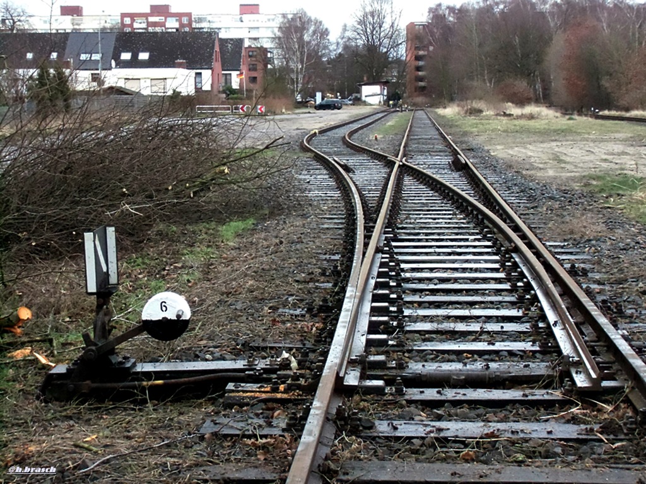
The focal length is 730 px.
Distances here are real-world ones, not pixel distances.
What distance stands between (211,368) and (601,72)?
2222 inches

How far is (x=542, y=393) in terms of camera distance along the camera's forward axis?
3.77m

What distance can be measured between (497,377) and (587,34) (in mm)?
61122

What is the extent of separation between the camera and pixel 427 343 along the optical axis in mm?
4559

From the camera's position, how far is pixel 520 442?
3.27 meters

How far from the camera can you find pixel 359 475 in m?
2.97

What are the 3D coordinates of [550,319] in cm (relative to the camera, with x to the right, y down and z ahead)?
(150, 52, 484)

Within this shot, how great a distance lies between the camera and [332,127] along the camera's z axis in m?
31.6

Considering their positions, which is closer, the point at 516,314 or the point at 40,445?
the point at 40,445

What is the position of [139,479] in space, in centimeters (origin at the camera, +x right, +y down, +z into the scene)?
(-75, 98, 301)

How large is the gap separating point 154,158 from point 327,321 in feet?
13.5

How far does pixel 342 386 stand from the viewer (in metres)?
3.77

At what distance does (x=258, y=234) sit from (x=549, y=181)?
6783mm

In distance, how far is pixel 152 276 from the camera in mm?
6660

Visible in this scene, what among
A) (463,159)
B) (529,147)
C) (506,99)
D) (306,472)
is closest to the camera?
(306,472)

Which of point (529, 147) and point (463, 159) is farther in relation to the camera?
point (529, 147)

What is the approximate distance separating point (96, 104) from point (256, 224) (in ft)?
7.73

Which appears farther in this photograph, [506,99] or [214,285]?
[506,99]

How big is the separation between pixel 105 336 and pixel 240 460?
4.49 ft

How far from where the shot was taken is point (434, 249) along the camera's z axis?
24.0 feet

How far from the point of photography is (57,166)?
712 cm

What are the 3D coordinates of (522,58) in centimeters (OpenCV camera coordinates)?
(2062, -1892, 7550)

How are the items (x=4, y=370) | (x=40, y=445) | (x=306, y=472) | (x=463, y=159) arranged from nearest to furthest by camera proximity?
(x=306, y=472), (x=40, y=445), (x=4, y=370), (x=463, y=159)
